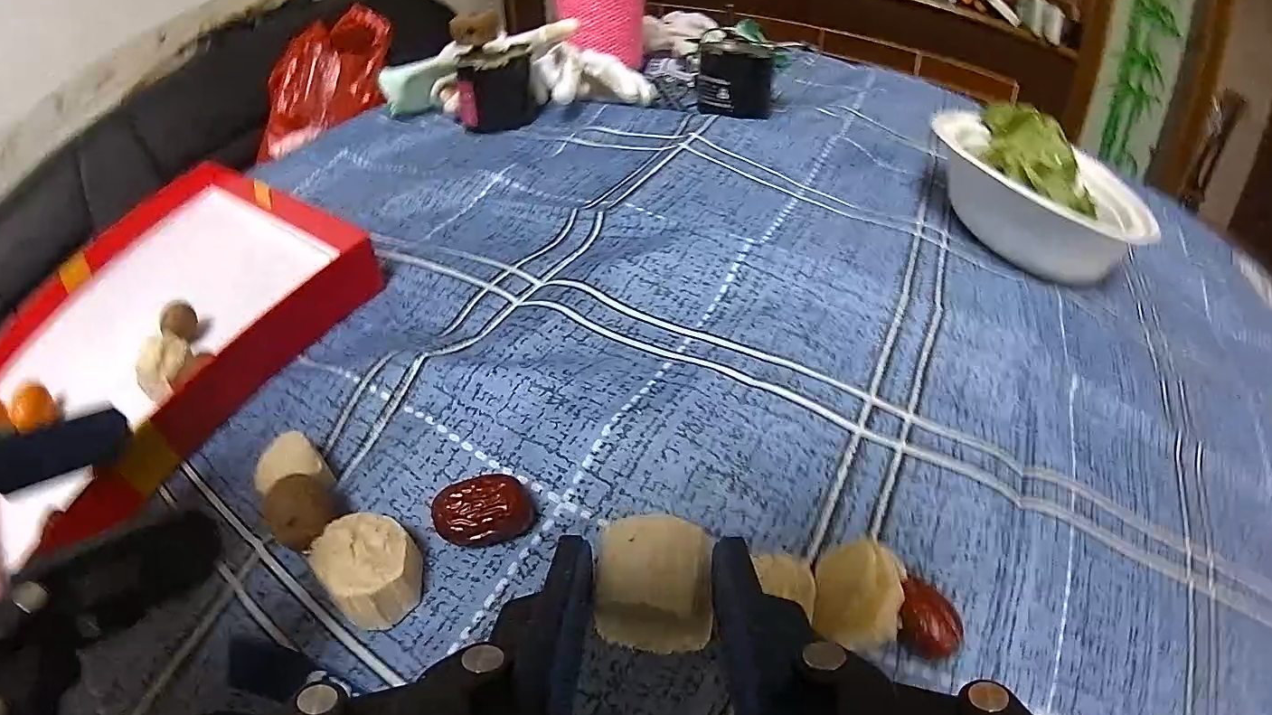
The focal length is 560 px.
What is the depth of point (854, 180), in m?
0.301
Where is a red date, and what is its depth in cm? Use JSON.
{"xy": [932, 616], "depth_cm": 11.9}
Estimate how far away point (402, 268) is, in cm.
24.2
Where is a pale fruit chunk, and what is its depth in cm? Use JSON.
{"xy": [654, 592], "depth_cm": 11.9}
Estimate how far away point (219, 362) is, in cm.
16.8
